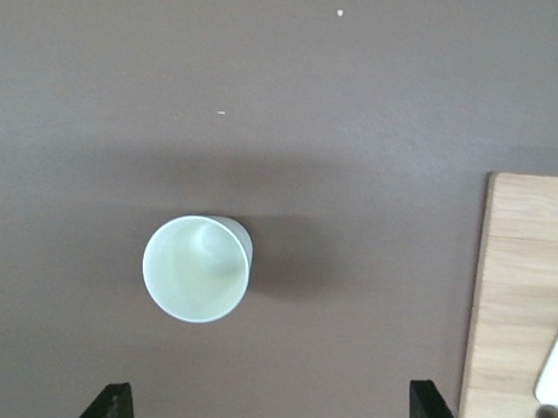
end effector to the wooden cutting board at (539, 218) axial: 0.21 metres.
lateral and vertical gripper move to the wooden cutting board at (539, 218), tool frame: Right by 0.20 metres and up by 0.03 metres.
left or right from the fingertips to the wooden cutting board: Right.
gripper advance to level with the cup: 0.23 metres.
